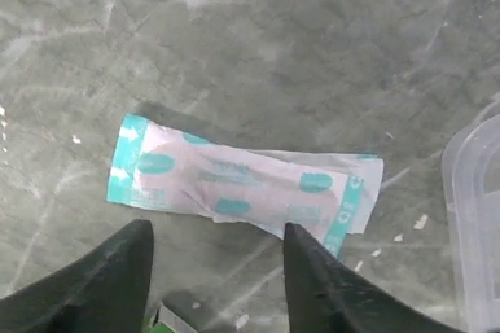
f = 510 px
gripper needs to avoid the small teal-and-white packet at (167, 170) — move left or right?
right
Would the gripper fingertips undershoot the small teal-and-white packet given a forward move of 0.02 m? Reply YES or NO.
YES
